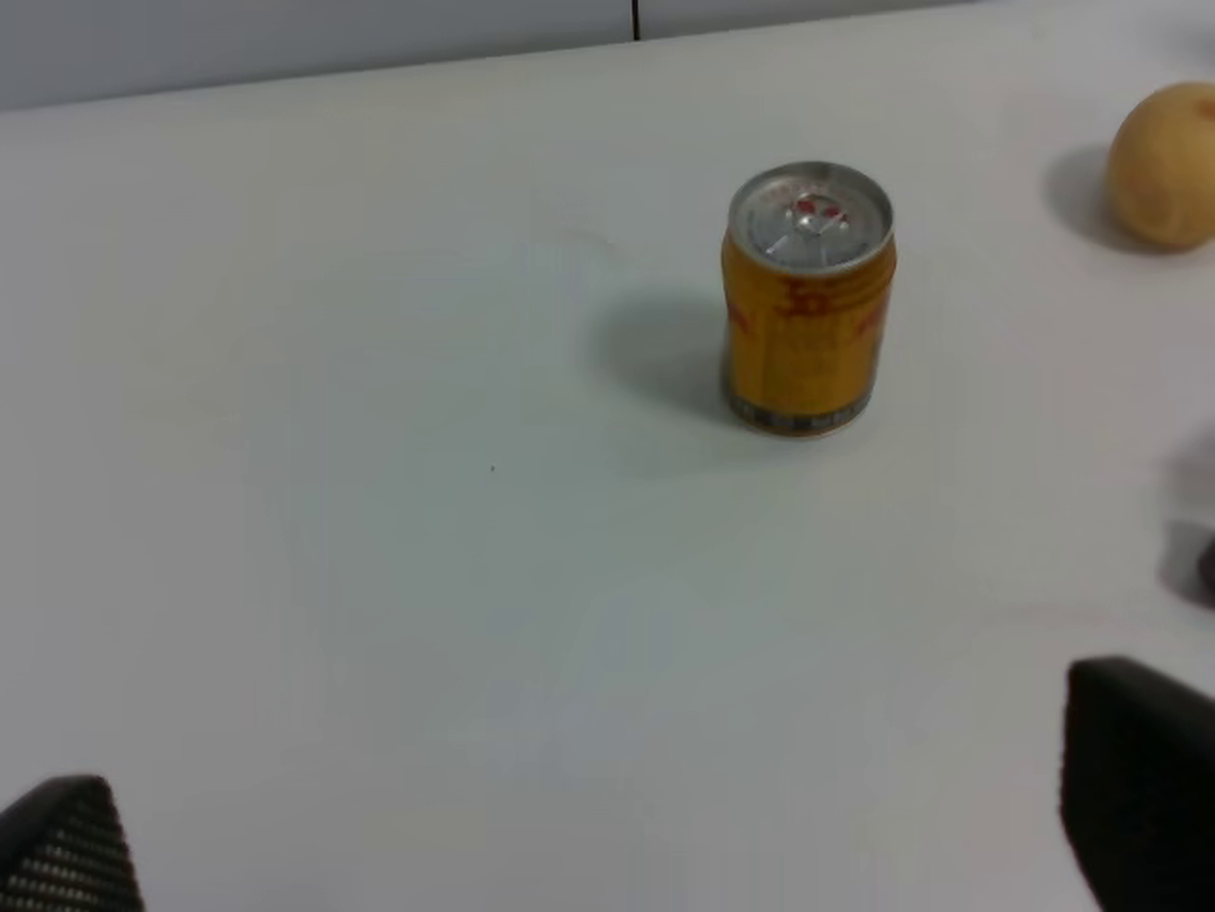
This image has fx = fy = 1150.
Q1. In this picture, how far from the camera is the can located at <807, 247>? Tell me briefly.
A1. Relative to the camera, the can located at <807, 247> sits at a depth of 41.2 cm.

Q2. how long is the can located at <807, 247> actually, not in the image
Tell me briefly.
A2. The estimate for the length of the can located at <807, 247> is 10.5 cm.

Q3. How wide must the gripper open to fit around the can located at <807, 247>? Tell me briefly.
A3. The breadth of the can located at <807, 247> is about 5.8 cm.

